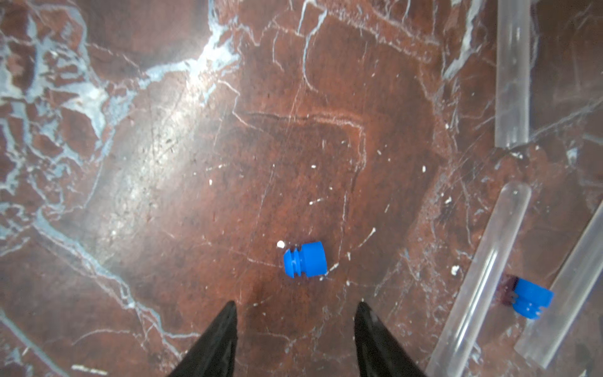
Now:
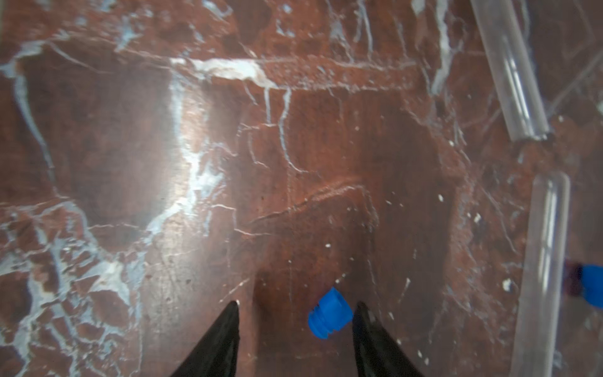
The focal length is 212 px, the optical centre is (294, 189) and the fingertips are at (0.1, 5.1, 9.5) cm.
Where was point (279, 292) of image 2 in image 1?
[254, 190]
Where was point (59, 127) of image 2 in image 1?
out of view
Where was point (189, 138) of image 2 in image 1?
[219, 8]
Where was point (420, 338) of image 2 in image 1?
[367, 287]
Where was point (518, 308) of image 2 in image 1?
[457, 294]
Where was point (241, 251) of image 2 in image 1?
[231, 135]
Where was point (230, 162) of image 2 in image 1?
[249, 48]
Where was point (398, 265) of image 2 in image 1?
[370, 213]
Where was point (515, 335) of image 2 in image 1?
[448, 317]
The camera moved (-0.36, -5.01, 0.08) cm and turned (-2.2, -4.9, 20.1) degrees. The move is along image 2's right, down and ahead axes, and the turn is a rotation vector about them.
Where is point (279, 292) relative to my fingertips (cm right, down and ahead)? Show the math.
Match in image 1: (254, 190)
Lens distortion: small
With the camera's turn undone = (254, 190) rotated by (2.2, 4.9, -20.1) degrees = (274, 192)
Shift in y = 192 - 292 = -100 px
Pixels from centre = 192 - 189 = 3 px
Depth = (focal length * move down - pixels from centre * move ahead) / shift = (212 * (-5.01) - 3 * 0.08) / (-100) = (-1062.12 - 0.24) / (-100) = -1062.36 / (-100) = 10.6 cm
Right of the camera: about -0.7 cm
Down from the camera: about 4.8 cm
From the fingertips = (right, down, depth) - fingertips = (-0.7, 4.8, 10.6) - (0.1, 5.1, 9.5) = (-0.8, -0.3, 1.1) cm
Between the fingers? maybe
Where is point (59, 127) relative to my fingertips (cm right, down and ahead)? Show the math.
Match in image 1: out of view, so can't triangulate
Depth: about 10.6 cm
Right of the camera: about -11.8 cm
Down from the camera: about -2.9 cm
From the fingertips = (right, down, depth) - fingertips = (-11.8, -2.9, 10.6) - (0.1, 5.1, 9.5) = (-11.9, -8.0, 1.1) cm
Between the fingers? no
